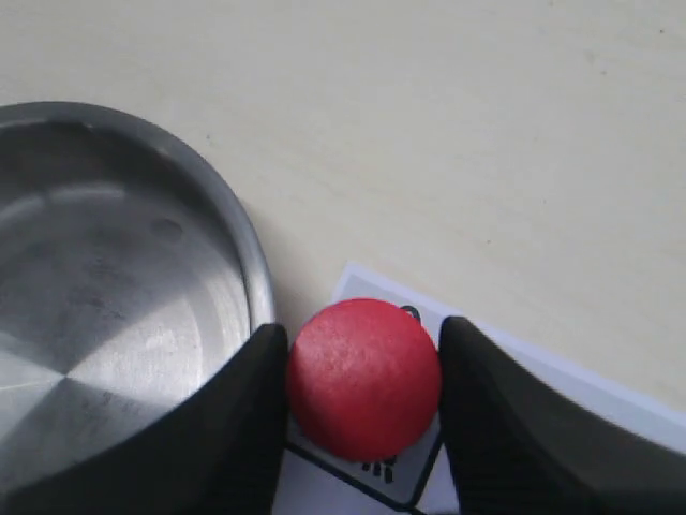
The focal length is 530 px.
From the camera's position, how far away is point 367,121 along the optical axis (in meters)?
0.22

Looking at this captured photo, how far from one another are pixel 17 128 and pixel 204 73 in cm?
8.0

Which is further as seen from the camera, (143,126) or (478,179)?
(478,179)

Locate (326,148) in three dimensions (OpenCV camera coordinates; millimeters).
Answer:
(-7, -36, 220)

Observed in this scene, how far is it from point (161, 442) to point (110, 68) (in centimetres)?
22.0

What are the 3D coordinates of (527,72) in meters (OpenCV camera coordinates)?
(0.077, -0.068, 0.221)

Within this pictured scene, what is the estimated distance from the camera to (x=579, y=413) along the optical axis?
76 millimetres

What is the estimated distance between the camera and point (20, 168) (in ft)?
0.68

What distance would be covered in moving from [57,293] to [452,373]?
0.17m

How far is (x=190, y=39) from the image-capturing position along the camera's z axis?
0.807ft

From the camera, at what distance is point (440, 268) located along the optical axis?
198 mm

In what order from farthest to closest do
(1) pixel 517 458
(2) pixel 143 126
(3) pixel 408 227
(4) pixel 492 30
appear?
(4) pixel 492 30 → (3) pixel 408 227 → (2) pixel 143 126 → (1) pixel 517 458

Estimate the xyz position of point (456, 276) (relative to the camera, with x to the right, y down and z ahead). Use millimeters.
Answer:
(42, 15, 196)

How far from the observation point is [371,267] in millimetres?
201

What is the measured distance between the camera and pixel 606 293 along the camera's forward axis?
7.42 inches

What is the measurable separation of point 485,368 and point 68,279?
178mm

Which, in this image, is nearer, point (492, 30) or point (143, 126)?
point (143, 126)

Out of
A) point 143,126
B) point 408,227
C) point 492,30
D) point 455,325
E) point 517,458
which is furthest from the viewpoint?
point 492,30

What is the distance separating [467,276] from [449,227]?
0.066ft

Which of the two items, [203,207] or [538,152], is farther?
[538,152]

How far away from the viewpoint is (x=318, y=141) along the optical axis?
0.726ft

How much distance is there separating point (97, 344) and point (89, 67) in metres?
0.13

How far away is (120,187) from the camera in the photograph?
0.21m
